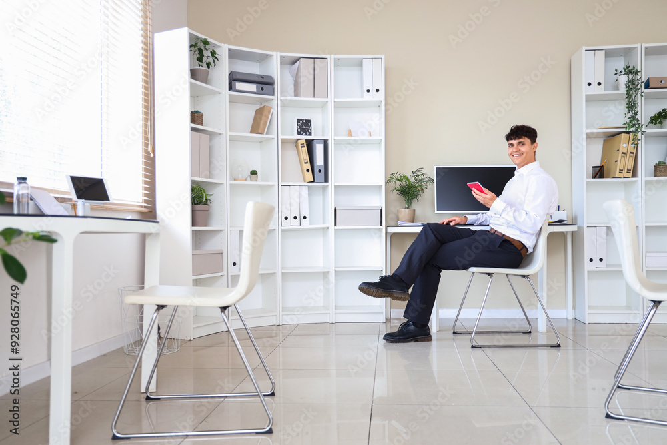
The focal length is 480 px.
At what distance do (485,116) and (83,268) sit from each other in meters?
3.15

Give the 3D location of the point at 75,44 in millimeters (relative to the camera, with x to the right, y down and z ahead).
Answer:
(-1399, -966, 2605)

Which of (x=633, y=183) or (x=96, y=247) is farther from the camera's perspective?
(x=633, y=183)

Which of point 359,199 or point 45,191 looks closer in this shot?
point 45,191

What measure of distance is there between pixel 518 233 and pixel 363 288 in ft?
3.52

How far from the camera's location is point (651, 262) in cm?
355

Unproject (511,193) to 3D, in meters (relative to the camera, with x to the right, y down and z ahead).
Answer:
(1.16, -0.19, 3.13)

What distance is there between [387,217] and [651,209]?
2087 mm

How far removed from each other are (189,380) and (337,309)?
164 centimetres

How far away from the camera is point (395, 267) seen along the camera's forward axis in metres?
3.97

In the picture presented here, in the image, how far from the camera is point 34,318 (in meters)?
2.19

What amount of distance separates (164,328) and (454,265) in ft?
6.43

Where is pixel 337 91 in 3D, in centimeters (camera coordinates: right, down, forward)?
(3, -109, 399)

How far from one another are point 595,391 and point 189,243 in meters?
2.38

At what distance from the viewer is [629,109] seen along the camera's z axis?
359cm

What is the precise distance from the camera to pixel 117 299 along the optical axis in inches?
114

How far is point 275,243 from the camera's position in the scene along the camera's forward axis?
12.2 feet

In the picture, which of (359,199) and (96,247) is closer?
(96,247)

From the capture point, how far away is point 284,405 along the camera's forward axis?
1.91 metres

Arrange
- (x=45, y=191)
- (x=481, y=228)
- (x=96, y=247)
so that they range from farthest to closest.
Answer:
(x=481, y=228)
(x=96, y=247)
(x=45, y=191)

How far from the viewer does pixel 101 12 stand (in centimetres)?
284

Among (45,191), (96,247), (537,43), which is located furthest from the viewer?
(537,43)

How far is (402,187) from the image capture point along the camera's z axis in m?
3.78
